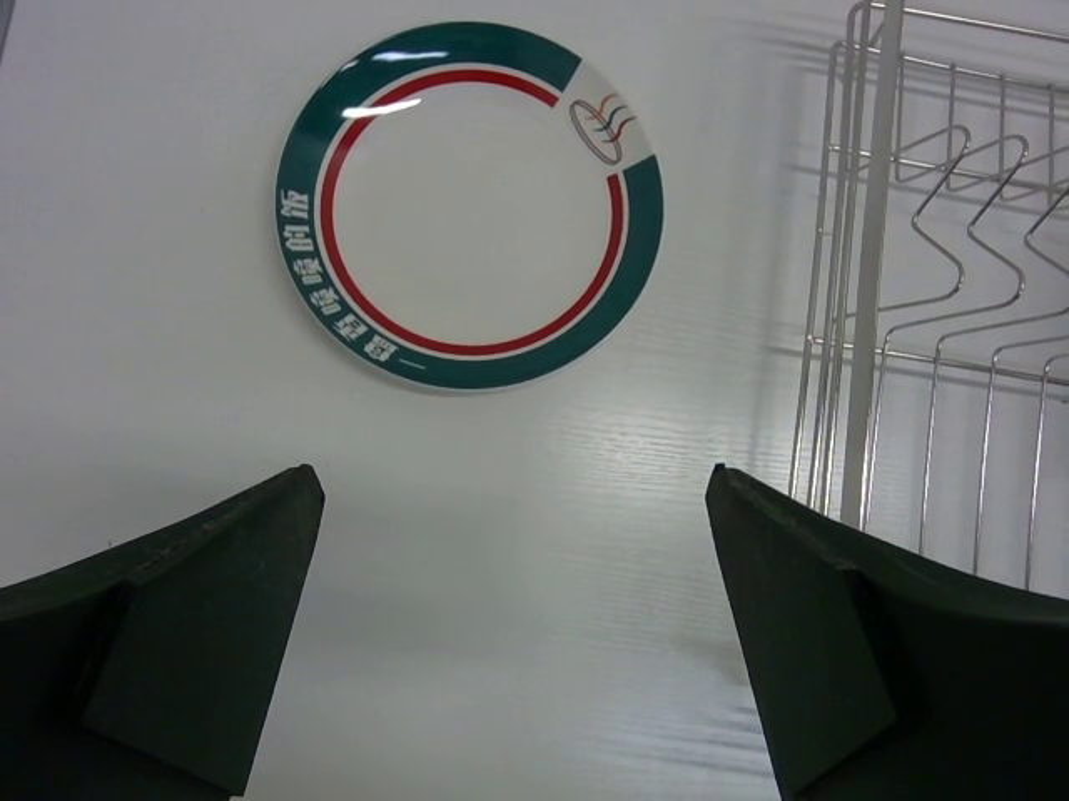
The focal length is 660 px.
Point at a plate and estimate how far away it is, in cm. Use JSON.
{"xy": [470, 199], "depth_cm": 35.0}
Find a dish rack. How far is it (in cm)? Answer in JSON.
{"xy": [932, 418], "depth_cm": 35.9}
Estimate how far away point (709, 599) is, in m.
0.339
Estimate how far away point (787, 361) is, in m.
0.358
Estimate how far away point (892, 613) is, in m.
0.075
